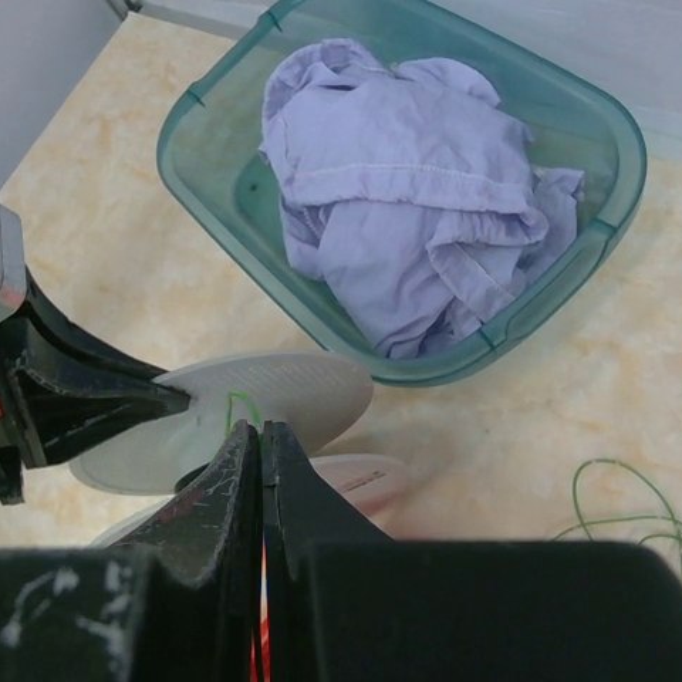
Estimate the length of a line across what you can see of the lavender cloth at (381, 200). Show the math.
Real size ≈ 20.2 cm
Endpoints: (308, 276), (492, 86)
Size in the image = √((492 − 308)² + (276 − 86)²) = 264 px
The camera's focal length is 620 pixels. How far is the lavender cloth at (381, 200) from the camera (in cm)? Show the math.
Distance from the camera = focal length × real size / size in the image = 620 × 20.2 / 264 = 47.4 cm
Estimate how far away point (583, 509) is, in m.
0.398
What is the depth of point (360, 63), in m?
0.521
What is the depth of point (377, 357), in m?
0.406
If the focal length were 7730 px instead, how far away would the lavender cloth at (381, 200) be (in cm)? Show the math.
Distance from the camera = focal length × real size / size in the image = 7730 × 20.2 / 264 = 591.5 cm
